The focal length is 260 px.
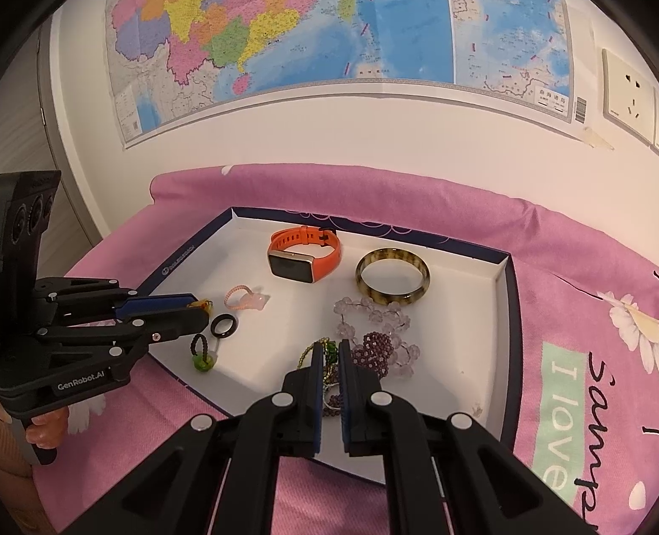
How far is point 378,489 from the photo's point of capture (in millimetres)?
96

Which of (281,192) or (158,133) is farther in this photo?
(158,133)

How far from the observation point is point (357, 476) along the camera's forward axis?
9.7 cm

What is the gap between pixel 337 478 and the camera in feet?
0.339

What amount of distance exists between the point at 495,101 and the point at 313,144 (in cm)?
23.1

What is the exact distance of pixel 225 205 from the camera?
38.1 cm

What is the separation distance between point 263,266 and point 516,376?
8.79 inches

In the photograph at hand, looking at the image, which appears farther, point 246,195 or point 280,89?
point 246,195

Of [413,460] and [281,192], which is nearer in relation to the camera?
[413,460]

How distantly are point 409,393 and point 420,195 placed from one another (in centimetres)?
21.5

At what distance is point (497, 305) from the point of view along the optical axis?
0.177 metres

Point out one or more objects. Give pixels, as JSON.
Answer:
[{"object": "purple bracelet", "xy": [380, 353]}, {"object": "gold-green chain", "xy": [332, 353]}]

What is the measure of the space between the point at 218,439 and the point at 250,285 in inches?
6.74

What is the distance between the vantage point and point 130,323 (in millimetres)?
108

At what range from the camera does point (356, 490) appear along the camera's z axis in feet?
0.319

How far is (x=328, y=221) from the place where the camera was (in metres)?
0.245

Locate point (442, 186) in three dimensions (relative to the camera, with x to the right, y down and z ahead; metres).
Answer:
(0.126, -0.093, 0.262)

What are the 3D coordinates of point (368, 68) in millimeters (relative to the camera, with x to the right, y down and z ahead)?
(43, -221, 222)
